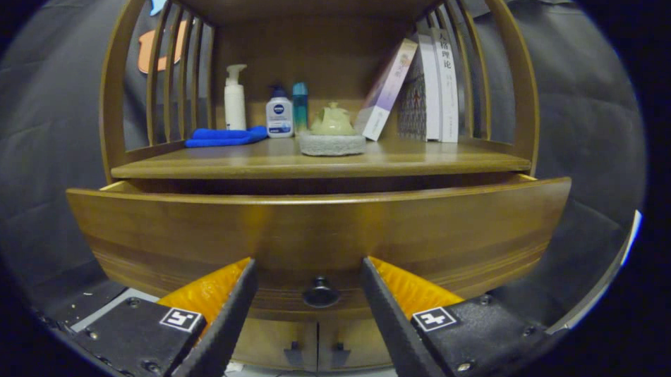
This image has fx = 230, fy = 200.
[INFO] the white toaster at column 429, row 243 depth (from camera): Not in the image
[INFO] line length the spot at pixel column 423, row 292 to the spot at pixel column 268, row 268: 11cm
[INFO] closest to lens, the drawer knob at column 320, row 293 or the spot at pixel column 212, row 281: The spot at pixel column 212, row 281
